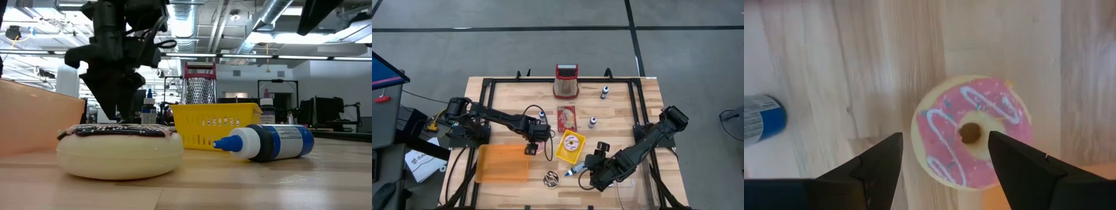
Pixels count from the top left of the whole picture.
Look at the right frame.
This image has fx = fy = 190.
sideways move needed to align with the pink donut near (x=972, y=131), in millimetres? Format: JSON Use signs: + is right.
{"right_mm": 17}
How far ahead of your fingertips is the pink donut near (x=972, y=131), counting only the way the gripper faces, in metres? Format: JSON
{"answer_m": 0.016}
